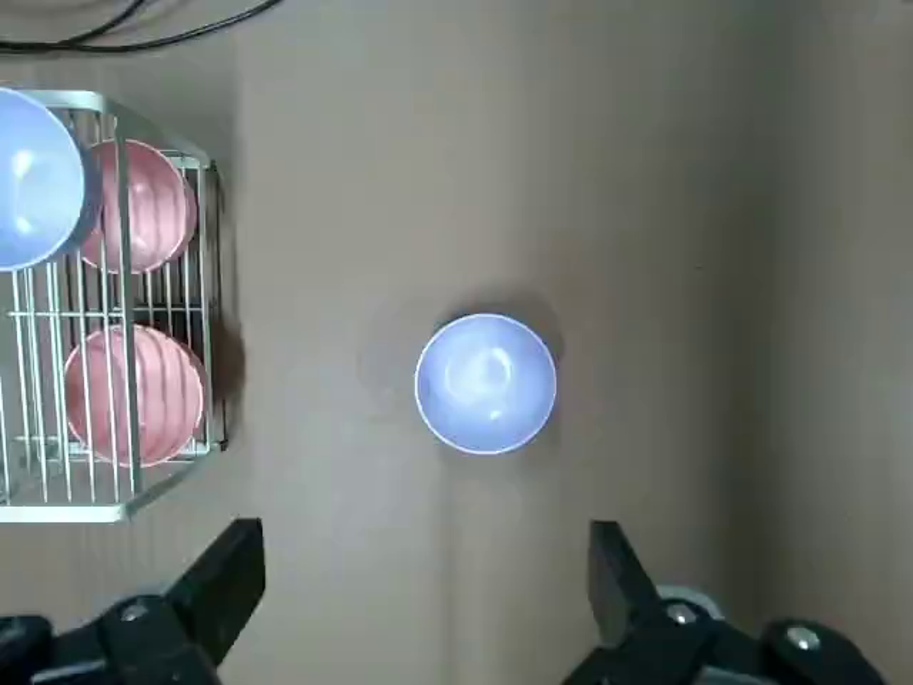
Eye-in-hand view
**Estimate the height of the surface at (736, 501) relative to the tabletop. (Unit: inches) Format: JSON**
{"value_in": 0.0}

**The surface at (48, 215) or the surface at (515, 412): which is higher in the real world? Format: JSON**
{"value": "surface at (48, 215)"}

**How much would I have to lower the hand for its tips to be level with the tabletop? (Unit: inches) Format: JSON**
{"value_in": 17.0}

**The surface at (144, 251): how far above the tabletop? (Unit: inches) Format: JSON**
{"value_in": 1.6}

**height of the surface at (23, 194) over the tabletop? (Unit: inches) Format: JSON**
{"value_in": 5.8}

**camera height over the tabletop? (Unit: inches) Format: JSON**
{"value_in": 23.0}

